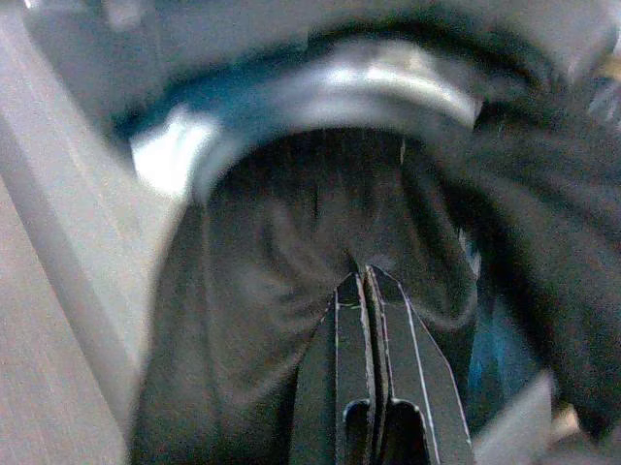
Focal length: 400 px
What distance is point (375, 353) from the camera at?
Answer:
8.2 centimeters.
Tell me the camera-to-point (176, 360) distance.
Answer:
8.5 centimeters.
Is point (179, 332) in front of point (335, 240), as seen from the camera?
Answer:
Yes.
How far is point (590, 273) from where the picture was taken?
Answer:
10.1 centimeters.
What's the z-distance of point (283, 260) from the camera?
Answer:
12.4 centimeters.
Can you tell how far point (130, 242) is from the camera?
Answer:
10.2 centimeters.
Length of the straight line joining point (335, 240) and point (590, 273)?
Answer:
7.5 centimeters.
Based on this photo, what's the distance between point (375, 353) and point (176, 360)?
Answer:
4.3 centimeters.
